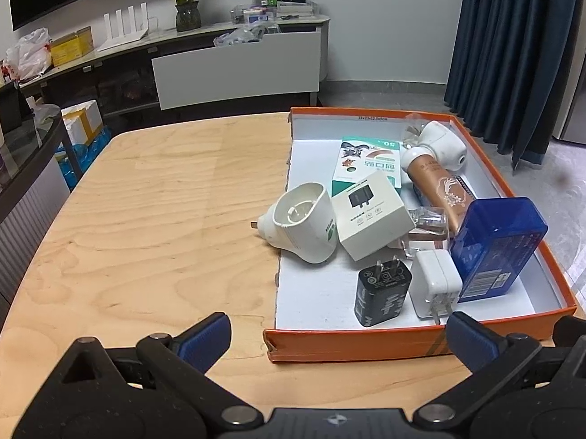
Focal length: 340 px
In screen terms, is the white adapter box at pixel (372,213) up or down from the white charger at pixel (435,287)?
Up.
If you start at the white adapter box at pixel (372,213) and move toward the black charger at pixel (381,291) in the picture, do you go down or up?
Down.
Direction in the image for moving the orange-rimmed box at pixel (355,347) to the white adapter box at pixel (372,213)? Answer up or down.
Up.
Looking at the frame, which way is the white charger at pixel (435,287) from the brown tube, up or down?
Down.
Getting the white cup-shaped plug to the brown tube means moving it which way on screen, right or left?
Right.
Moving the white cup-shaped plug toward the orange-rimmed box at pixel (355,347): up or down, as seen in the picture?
Down.
